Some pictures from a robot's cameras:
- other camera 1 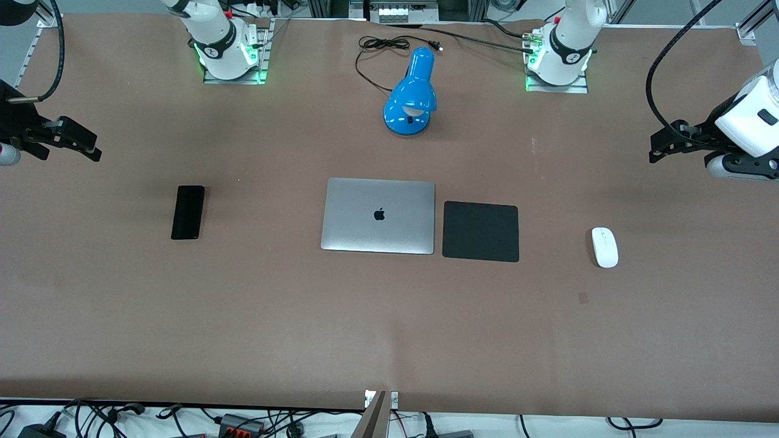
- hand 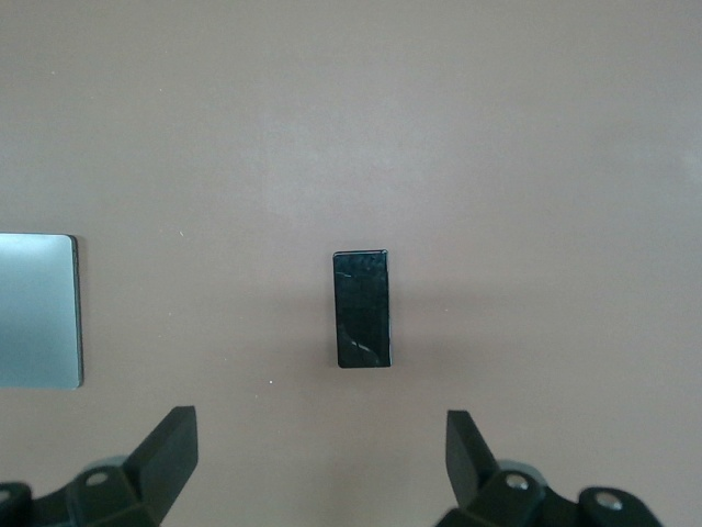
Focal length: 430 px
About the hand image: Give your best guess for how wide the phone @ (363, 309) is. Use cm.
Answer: About 6.9cm across.
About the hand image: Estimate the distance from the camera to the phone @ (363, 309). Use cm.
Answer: The depth is 56.1cm.
